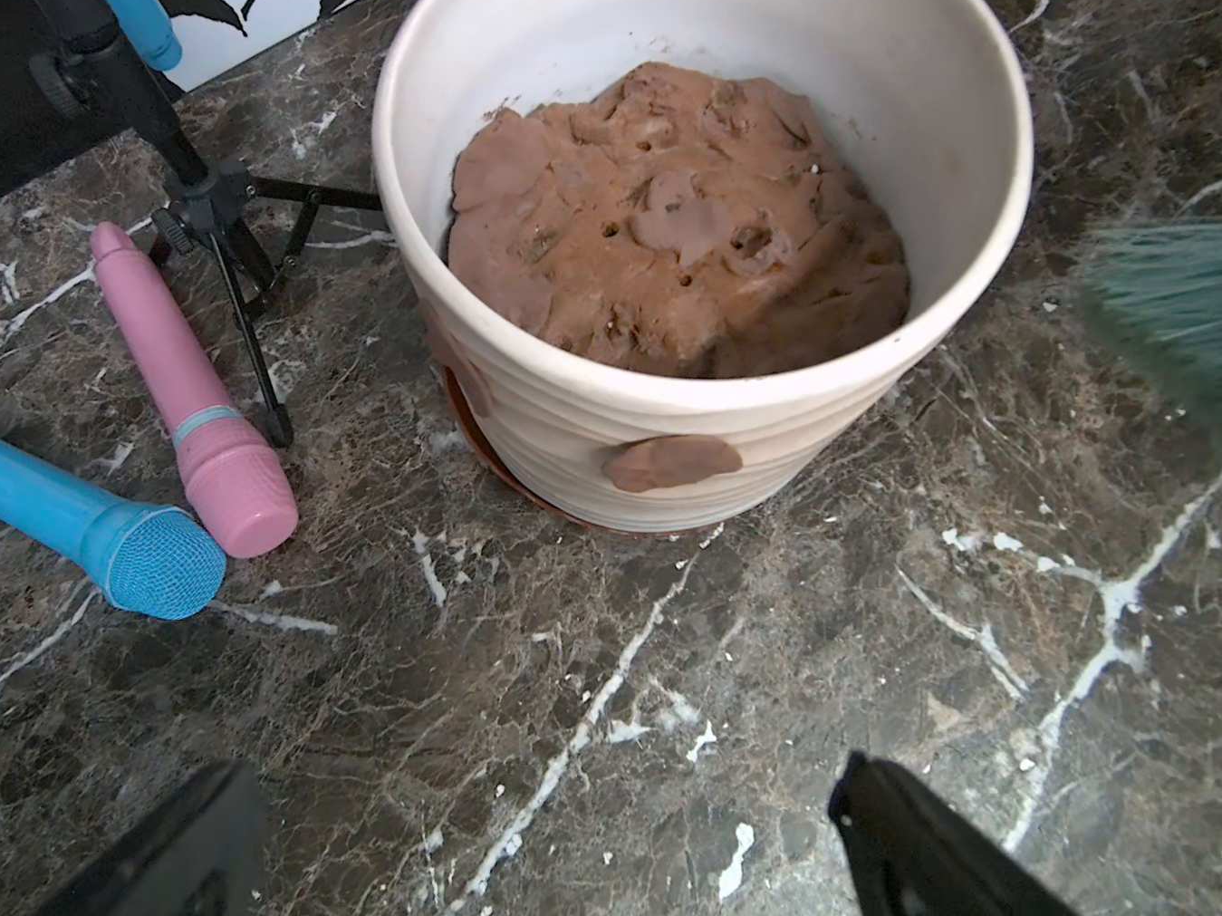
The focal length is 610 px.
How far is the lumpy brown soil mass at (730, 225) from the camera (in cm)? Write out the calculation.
True span ≈ 17.7 cm
Edge pixels: (453, 202), (898, 239)
Span in pixels = √((898 - 453)² + (239 - 202)²) = 447 px
Distance from the camera = focal length × true span / span in pixels = 610 × 17.7 / 447 = 24.2 cm
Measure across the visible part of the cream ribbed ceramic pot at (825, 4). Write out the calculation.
True span ≈ 17.2 cm
Edge pixels: (389, 223), (1019, 223)
Span in pixels = 1019 - 389 = 630 px
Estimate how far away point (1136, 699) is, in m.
0.274
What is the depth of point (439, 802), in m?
0.278
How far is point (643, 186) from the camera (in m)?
0.252
